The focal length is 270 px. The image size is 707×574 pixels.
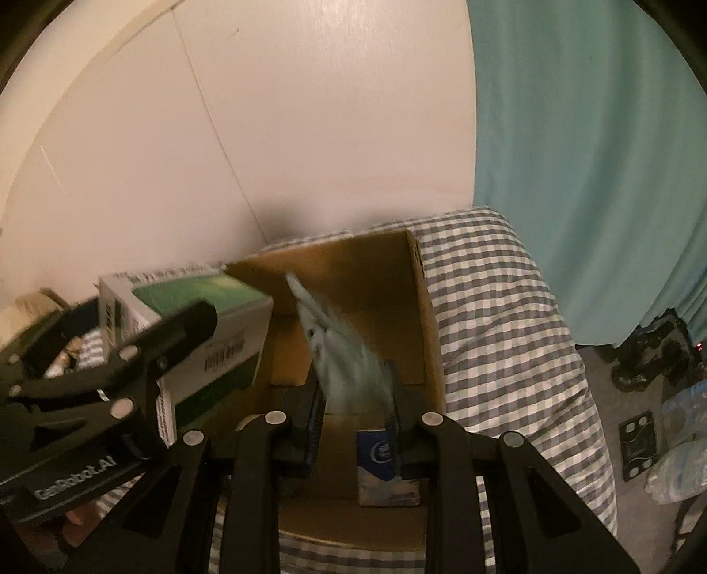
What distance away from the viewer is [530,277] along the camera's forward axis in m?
0.278

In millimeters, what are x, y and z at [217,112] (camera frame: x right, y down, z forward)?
(-167, -224, 245)

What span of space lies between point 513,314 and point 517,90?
0.302 meters

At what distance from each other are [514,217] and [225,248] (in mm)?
508

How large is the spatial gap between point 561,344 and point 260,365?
0.321 meters

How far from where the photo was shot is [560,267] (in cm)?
54.1

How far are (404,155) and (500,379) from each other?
0.279 meters

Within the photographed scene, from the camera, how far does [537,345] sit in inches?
8.91

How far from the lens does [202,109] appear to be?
237 millimetres

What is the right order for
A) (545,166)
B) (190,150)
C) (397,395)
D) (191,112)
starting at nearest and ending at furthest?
(397,395) < (191,112) < (190,150) < (545,166)

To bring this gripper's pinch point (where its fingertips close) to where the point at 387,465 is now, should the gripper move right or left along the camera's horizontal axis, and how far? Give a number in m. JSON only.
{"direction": "right", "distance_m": 0.025}

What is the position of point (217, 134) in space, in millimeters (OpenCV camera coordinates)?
(-174, -205, 270)

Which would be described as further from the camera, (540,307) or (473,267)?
(473,267)

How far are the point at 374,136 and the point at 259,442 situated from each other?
0.327 metres

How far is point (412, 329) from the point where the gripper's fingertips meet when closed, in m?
0.145

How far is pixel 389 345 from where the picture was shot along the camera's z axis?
261 millimetres

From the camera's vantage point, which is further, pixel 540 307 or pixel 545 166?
pixel 545 166

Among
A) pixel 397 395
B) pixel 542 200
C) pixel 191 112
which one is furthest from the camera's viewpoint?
pixel 542 200

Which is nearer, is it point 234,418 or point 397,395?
point 397,395

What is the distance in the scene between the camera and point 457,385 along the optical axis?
0.744 ft

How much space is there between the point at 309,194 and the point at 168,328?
309 millimetres

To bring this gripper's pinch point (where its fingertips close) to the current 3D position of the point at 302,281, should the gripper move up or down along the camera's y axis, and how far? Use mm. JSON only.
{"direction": "up", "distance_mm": 50}

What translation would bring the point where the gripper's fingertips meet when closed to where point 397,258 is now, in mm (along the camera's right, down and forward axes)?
(34, -68, 91)

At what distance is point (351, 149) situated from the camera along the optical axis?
0.300 meters

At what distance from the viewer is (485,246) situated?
309 mm

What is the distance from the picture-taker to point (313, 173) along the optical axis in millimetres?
326

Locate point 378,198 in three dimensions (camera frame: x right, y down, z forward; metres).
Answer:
(0.032, -0.134, 0.357)
